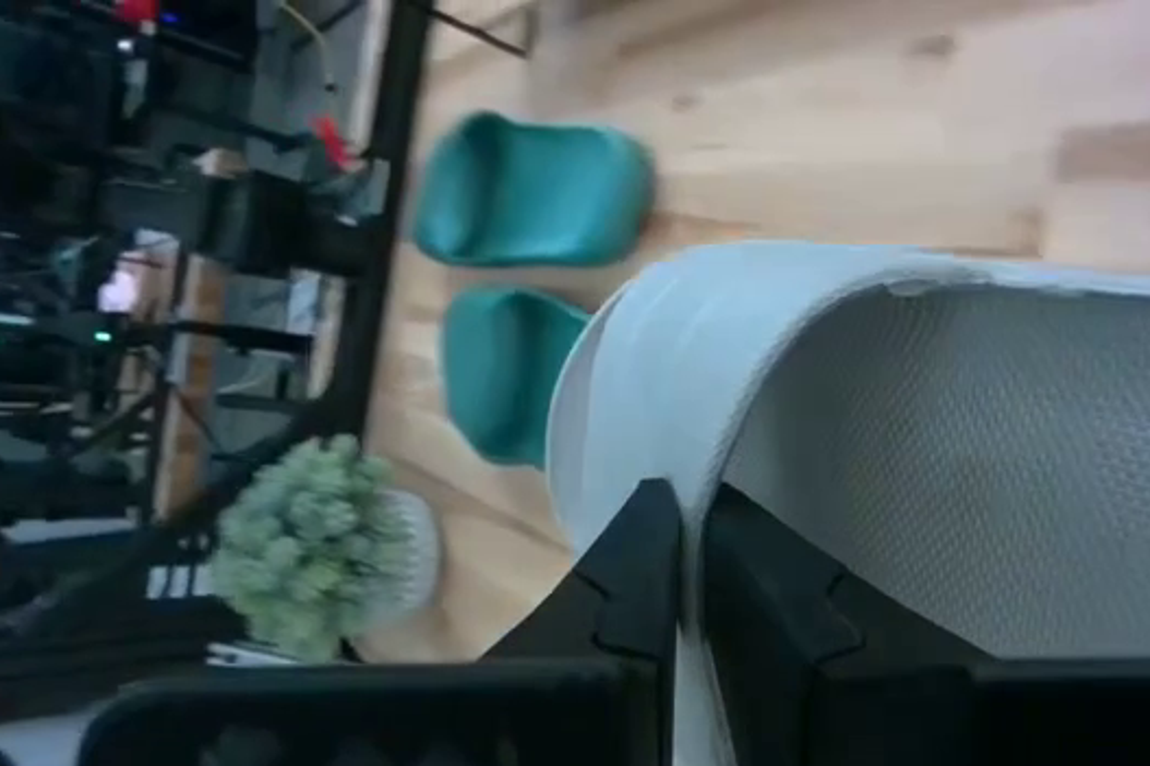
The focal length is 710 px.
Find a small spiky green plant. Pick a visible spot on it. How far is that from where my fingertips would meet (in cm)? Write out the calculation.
Where the fingertips would meet: at (703, 506), depth ≈ 10.9 cm
Small spiky green plant: at (313, 557), depth ≈ 44.5 cm
Forward = object depth - fingertip depth = 44.5 - 10.9 = 33.6 cm
Right of the fingertips ≈ -21.3 cm
Down from the fingertips ≈ 9.0 cm
Straight-line distance = sqrt(forward^2 + right^2 + down^2) = sqrt(33.6^2 + (-21.3)^2 + 9.0^2) = 40.8 cm
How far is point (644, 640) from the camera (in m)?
0.06
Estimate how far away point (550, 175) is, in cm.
44.9
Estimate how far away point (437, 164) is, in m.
0.51
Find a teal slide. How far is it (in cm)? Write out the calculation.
Pixel: (535, 197)
Opposite edges: (526, 265), (545, 125)
Apparent size = sqrt((545 - 526)^2 + (265 - 125)^2) = 141 px
Actual size ≈ 9.2 cm
Distance = focal length * actual size / apparent size = 710 * 9.2 / 141 = 46.3 cm
